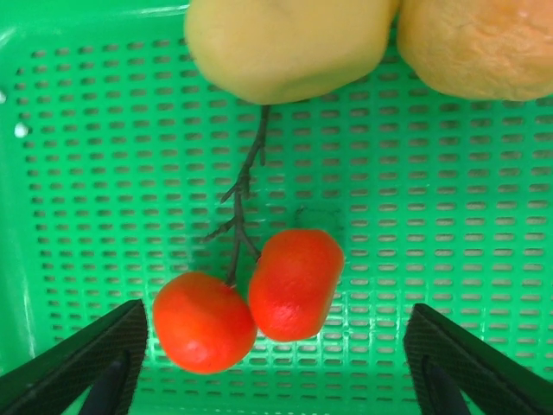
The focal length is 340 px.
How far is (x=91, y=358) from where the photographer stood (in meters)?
0.070

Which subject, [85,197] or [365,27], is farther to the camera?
[85,197]

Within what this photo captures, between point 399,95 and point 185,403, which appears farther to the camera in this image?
point 185,403

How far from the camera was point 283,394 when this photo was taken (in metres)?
0.163

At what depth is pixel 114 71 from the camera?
0.481ft

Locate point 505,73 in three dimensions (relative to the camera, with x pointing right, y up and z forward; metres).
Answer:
(0.060, 0.035, 0.088)

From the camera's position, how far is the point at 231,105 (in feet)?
0.471

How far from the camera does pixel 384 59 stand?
134 mm

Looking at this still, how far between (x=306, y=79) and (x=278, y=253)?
5.8cm

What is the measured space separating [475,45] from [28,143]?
0.184 meters

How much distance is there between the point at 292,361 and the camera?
0.524 ft

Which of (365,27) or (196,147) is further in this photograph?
(196,147)

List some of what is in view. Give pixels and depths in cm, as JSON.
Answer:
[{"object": "green basket", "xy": [432, 199], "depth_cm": 14.1}]

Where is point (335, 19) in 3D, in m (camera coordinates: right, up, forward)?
(0.017, 0.052, 0.094)

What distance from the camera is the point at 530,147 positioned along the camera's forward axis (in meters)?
0.133

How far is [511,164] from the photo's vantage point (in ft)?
0.444

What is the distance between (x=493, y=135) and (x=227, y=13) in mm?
111

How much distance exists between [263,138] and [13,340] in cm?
15.9
